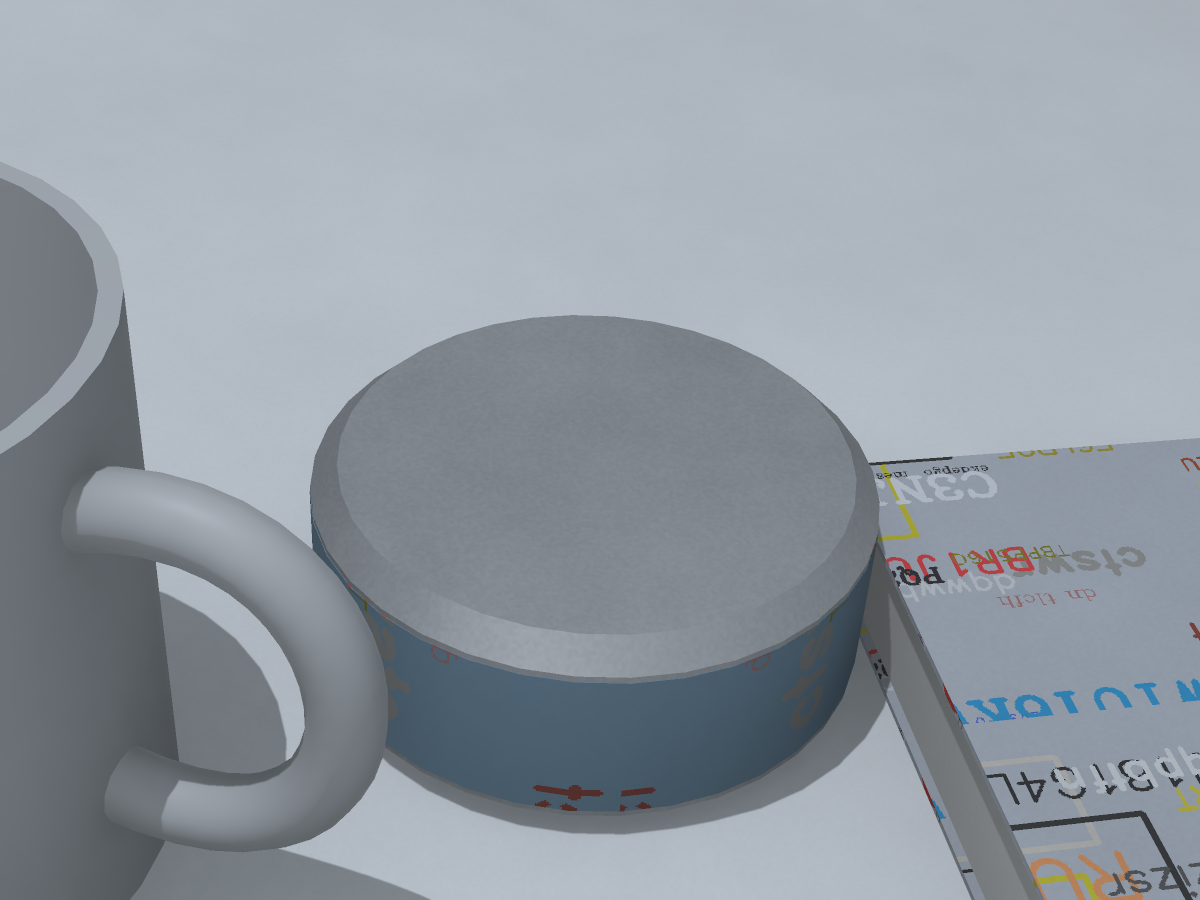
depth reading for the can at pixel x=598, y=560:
26.2 centimetres
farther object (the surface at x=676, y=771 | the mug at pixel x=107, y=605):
the surface at x=676, y=771
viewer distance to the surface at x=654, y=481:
27.7 centimetres
